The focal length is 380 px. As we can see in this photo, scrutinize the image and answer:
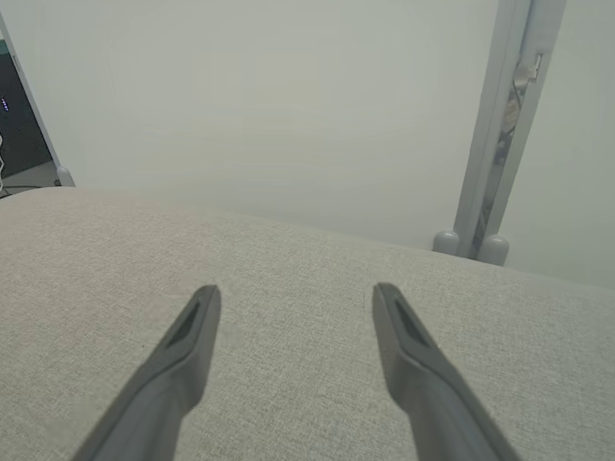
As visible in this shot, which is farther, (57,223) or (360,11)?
(360,11)

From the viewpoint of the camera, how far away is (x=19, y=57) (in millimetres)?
855

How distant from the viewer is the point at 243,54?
0.639m

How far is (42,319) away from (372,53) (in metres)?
0.519

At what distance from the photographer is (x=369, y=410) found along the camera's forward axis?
205 mm

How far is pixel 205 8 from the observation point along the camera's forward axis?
2.059 feet

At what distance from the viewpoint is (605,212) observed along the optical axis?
21.07 inches

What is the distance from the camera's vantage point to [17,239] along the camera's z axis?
0.398 meters

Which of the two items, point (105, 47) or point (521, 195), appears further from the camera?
point (105, 47)

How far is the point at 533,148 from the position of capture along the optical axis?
1.774 feet

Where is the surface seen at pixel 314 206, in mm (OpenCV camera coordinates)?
(11, -45, 724)

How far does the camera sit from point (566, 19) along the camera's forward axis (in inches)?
18.20

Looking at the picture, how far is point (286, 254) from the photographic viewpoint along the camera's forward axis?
0.357 m

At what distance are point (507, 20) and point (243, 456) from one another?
1.800ft

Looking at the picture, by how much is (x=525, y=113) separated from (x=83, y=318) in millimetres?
569

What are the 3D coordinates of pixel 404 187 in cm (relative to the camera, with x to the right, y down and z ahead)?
(15.6, -6.9, 63.4)

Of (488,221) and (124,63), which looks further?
(124,63)

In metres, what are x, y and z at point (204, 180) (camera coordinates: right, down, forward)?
(-0.221, -0.106, 0.808)

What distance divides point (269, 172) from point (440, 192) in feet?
1.014

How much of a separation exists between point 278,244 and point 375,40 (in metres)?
0.350

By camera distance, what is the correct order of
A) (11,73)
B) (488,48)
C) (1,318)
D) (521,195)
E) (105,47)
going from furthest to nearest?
(11,73), (105,47), (521,195), (488,48), (1,318)

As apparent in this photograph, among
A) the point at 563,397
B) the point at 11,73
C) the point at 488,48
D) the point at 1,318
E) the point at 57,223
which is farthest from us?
the point at 11,73

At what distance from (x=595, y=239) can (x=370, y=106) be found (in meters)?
0.380
